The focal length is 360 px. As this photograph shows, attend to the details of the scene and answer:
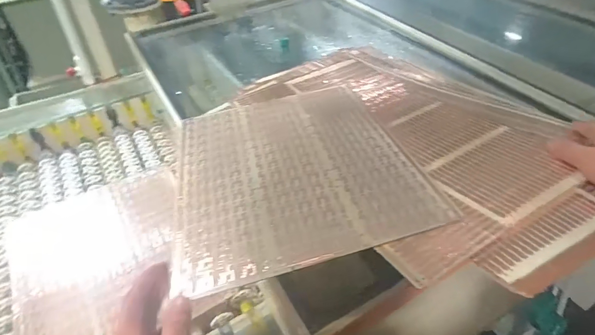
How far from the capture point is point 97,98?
1.013m

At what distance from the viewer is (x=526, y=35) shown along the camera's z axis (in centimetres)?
116.5

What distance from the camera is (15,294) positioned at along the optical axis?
0.627 metres

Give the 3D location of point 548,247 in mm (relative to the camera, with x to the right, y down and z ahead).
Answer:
(255, 81, 363)

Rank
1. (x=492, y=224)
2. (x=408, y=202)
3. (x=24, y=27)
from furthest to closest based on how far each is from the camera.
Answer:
(x=24, y=27)
(x=408, y=202)
(x=492, y=224)

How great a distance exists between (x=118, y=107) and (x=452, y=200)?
2.882ft

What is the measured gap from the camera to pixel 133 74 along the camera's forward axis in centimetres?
106.1

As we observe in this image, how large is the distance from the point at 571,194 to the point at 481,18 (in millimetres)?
1076

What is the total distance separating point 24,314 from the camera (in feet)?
1.950

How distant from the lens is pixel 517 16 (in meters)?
1.186

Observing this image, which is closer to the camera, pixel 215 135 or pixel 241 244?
pixel 241 244

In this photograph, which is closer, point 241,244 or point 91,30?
point 241,244

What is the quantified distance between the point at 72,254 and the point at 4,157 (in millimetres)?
399

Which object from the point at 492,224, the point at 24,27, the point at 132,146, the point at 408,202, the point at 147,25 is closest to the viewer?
the point at 492,224

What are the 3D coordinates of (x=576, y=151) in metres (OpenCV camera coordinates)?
(0.349, -0.020, 0.446)

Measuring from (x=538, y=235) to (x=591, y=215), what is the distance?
0.237 ft

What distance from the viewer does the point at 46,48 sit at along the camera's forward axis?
181.1 cm

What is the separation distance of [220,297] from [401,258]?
0.371 m

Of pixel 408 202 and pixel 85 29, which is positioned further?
pixel 85 29

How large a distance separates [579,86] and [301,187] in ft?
2.216

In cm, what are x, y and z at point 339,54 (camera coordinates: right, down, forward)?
(9.7, -25.6, 81.3)

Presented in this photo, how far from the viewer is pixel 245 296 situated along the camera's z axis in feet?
2.017

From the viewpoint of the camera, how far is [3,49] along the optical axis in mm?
1797
